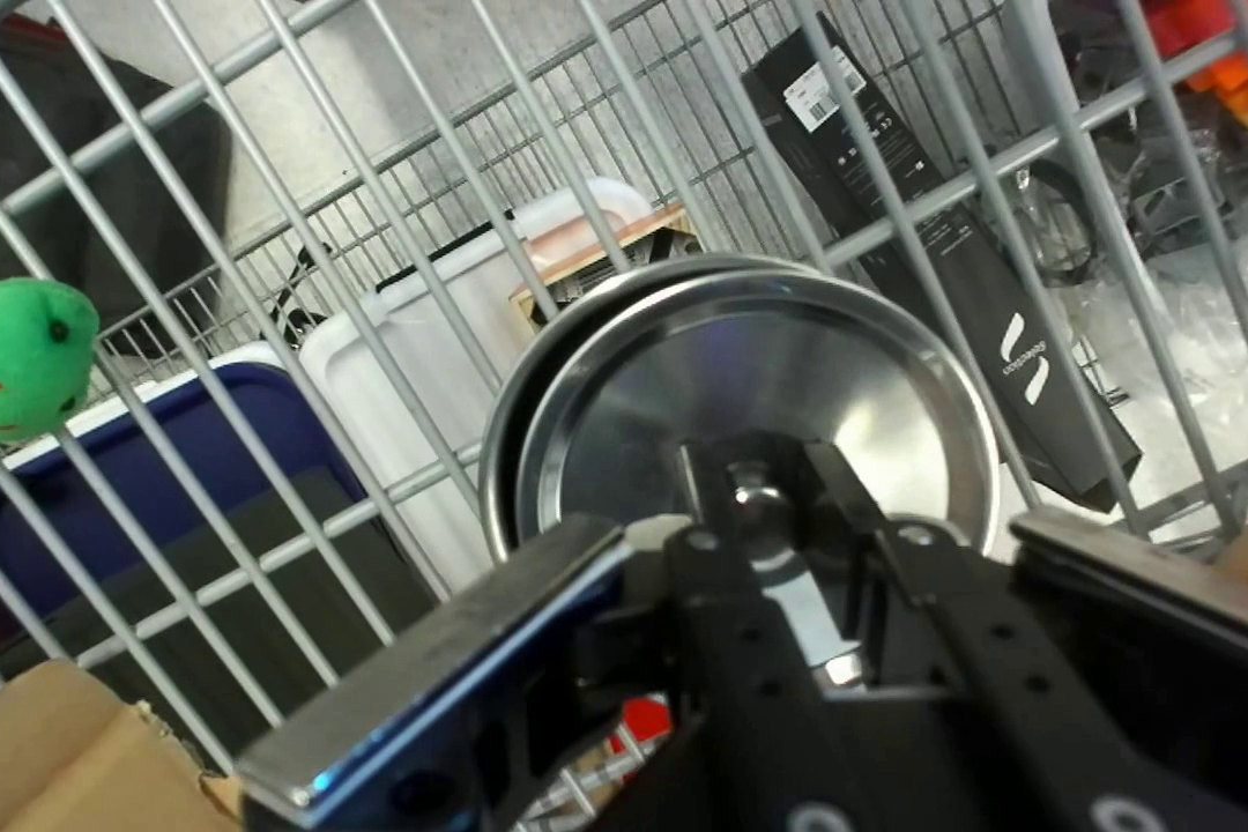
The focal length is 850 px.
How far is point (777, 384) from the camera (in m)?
0.178
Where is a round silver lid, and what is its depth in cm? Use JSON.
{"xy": [745, 359], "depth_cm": 17.7}
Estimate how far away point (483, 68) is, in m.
0.820
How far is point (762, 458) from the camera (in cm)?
17.7
